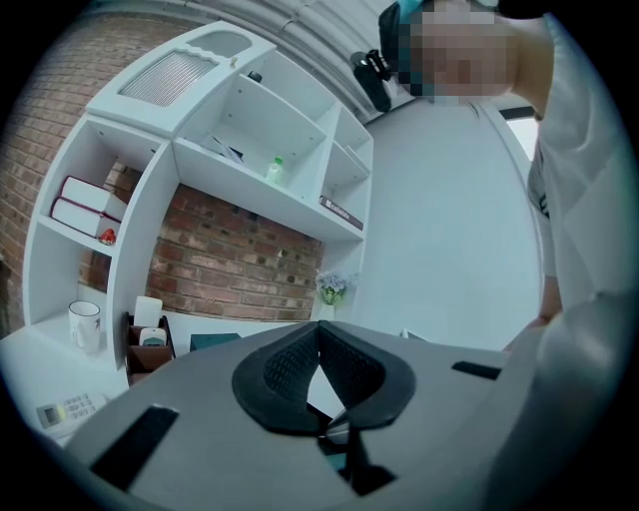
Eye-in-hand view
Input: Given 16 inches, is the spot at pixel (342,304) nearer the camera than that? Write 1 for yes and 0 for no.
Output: 0
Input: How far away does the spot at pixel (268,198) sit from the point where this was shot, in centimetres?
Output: 42.5 centimetres
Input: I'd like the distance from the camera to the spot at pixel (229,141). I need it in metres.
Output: 0.477 metres
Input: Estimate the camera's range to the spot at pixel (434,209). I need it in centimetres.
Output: 71.4 centimetres
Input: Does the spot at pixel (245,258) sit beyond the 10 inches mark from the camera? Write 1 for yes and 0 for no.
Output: 1
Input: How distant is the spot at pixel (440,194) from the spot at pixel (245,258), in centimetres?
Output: 108.4 centimetres
